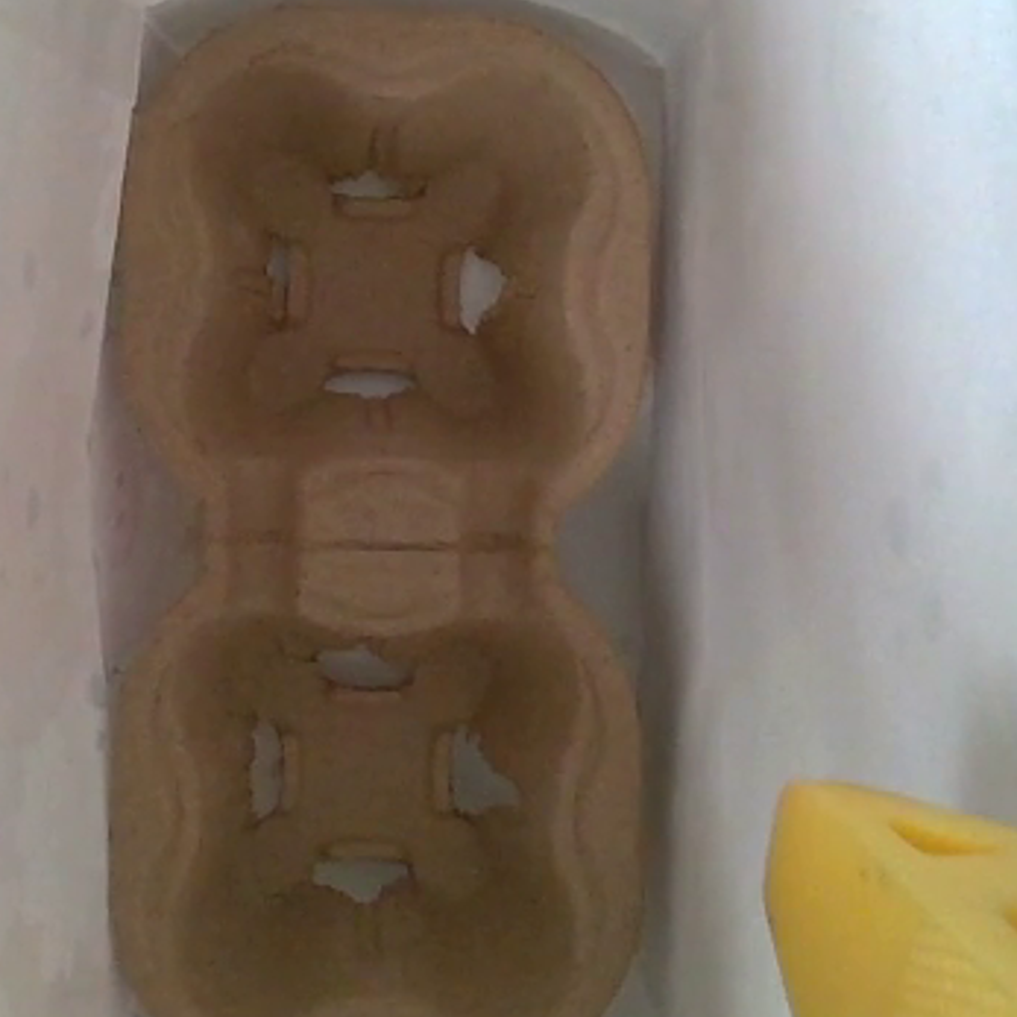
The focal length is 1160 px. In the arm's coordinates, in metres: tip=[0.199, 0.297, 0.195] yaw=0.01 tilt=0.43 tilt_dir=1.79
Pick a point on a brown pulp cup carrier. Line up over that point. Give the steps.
Brown pulp cup carrier: at (385, 438)
Going straight down, the gripper lands at: (423, 559)
Error right in the image: about -0.008 m
Error up in the image: about 0.024 m
Image right, in the arm's axes = (cos(yaw), sin(yaw)) = (cos(0.01), sin(0.01)) = (1.000, 0.010)
Image up, in the arm's axes = (-sin(yaw), cos(yaw)) = (-0.010, 1.000)
Move = error right * image right + error up * image up = -0.008 * (1.000, 0.010) + 0.024 * (-0.010, 1.000) = (-0.008, 0.024) m
Goal = tip + move = (0.199, 0.297) + (-0.008, 0.024) = (0.191, 0.321) m
Distance to move = sqrt((-0.008)^2 + 0.024^2) = 0.025 m
Already lined up (within 0.02 m)? 0.025 >= 0.02, so no
